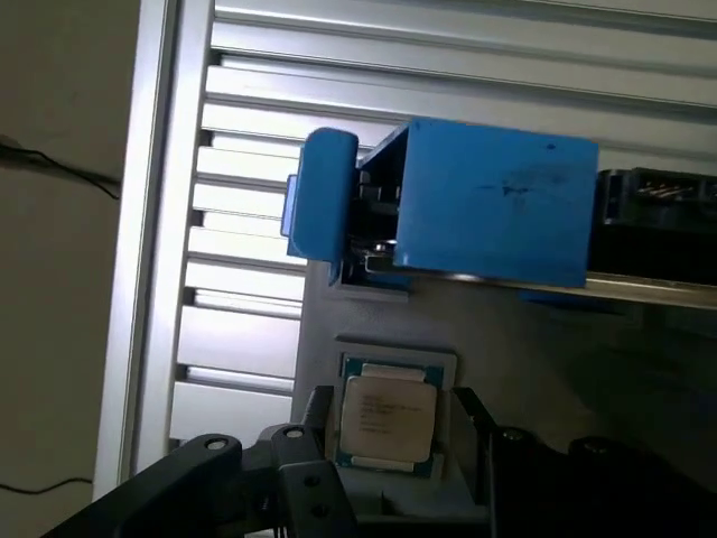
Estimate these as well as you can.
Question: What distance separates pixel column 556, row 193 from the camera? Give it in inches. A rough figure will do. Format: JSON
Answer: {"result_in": 2}

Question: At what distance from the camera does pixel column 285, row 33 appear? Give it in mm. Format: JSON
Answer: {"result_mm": 214}

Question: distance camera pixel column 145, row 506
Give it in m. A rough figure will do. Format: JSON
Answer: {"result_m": 0.08}

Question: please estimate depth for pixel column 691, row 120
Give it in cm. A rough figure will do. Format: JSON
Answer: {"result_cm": 21}

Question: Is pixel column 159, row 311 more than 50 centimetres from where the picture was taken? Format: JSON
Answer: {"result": false}

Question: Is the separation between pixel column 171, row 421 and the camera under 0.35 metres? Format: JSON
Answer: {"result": true}

